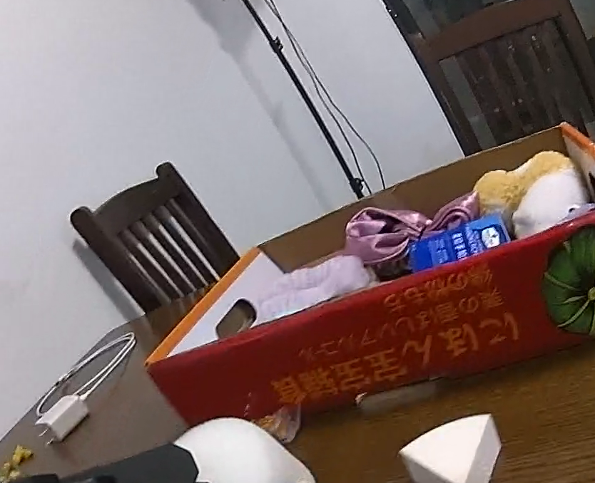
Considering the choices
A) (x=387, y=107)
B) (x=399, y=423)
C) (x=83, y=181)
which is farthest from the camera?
(x=387, y=107)

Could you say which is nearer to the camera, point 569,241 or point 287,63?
point 569,241

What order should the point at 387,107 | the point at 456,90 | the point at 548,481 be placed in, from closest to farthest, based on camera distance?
the point at 548,481 < the point at 456,90 < the point at 387,107

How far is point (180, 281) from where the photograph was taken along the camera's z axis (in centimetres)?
112.1

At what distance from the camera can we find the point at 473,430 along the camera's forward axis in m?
0.206

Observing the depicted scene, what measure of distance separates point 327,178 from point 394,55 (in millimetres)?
556

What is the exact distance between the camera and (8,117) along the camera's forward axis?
0.954 m

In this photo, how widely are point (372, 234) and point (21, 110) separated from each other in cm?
87.1

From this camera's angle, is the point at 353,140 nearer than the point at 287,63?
No

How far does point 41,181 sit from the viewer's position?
0.970 meters

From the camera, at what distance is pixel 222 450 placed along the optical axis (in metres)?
0.141

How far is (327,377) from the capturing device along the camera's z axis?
30.3 centimetres

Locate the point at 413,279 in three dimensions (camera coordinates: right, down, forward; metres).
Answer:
(0.058, 0.018, 0.265)

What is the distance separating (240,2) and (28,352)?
5.181 feet

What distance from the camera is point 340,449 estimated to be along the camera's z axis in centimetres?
27.6

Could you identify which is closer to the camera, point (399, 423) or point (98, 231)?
point (399, 423)

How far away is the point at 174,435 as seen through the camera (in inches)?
15.57

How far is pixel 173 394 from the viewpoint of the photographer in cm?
34.6

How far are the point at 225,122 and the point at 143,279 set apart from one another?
87.8 cm

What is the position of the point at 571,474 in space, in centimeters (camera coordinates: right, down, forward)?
(11.4, 8.6, 17.9)

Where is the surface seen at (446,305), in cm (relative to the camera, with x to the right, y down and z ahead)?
(7.6, 3.0, 26.3)

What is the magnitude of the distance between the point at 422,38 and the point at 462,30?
0.099 metres

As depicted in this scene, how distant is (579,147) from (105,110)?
1129 mm
